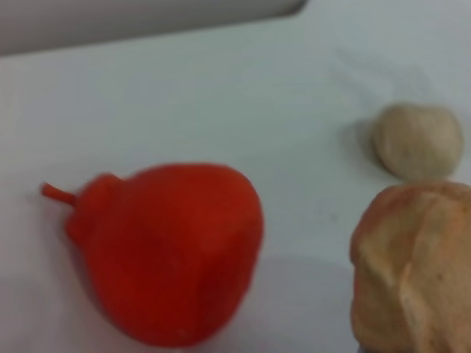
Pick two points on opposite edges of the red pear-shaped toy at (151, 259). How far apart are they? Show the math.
Real span ≈ 7.6 cm
Endpoints: (86, 270), (260, 242)
Span in the image = √((260 − 86)² + (270 − 242)²) = 176 px
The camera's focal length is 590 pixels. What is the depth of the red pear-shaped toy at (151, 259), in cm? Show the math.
Distance from the camera = focal length × real span ÷ span in the image = 590 × 7.6 ÷ 176 = 25.5 cm
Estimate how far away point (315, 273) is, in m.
0.317
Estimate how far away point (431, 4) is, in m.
0.575
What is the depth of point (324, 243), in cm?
33.3
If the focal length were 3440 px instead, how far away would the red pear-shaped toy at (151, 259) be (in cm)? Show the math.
Distance from the camera = focal length × real span ÷ span in the image = 3440 × 7.6 ÷ 176 = 148.5 cm
